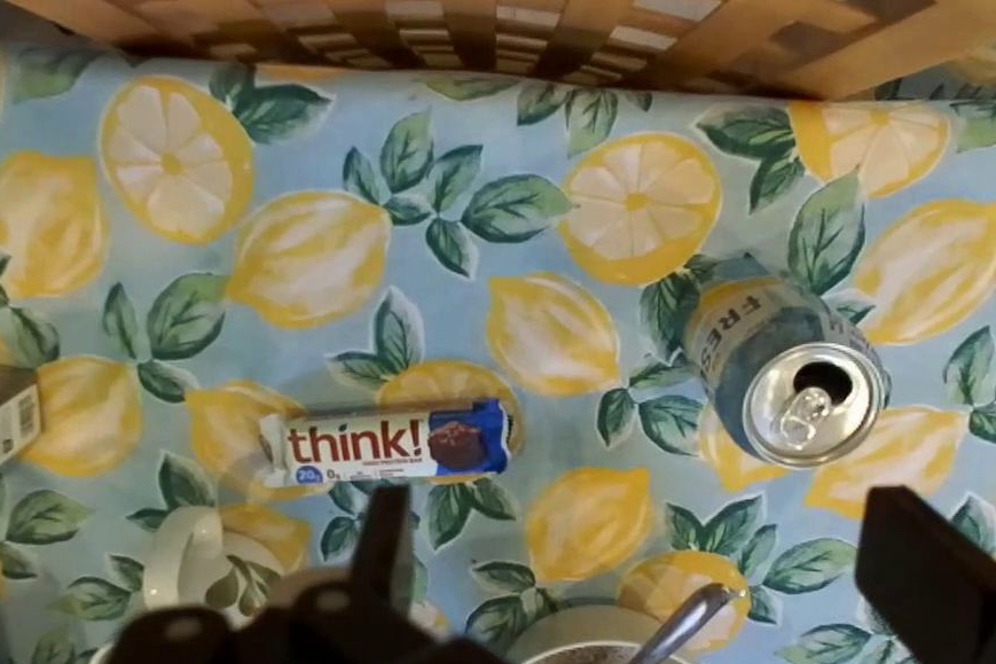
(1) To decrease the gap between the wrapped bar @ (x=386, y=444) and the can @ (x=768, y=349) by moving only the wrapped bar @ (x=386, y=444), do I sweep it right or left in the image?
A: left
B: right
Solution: B
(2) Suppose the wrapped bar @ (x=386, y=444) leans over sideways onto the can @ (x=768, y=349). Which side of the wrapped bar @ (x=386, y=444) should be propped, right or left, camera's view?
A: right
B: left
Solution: A
